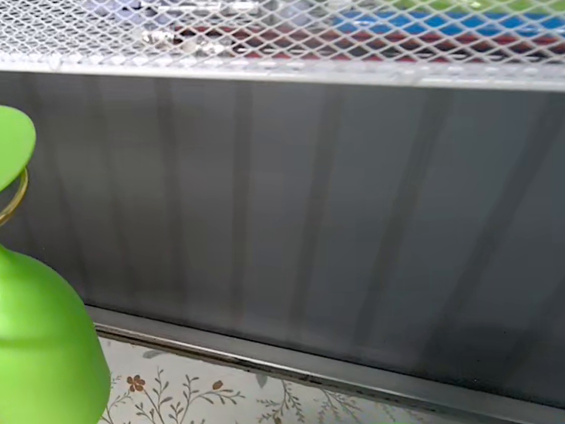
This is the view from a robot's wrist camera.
Input: how far away is the spot at (355,338) from the camera in this shot
No need to be exact. Spell it out.
Output: Fifty-four centimetres.
Input: Along the viewing direction, how far away is the spot at (428,206)? No need to be exact. Spell it out.
Output: Forty-three centimetres.
Input: Tell me the distance from the viewpoint to the spot at (391,359). No need to be exact. Spell it out.
Output: Fifty-five centimetres.
Input: Check: the spot at (492,358) nearer than 27 centimetres to camera?
Output: No.
Input: The spot at (75,221) is it farther from camera than the spot at (276,106)?
Output: Yes.
Input: the depth at the spot at (401,118)? No need to be exact. Spell it out.
Output: Thirty-nine centimetres.
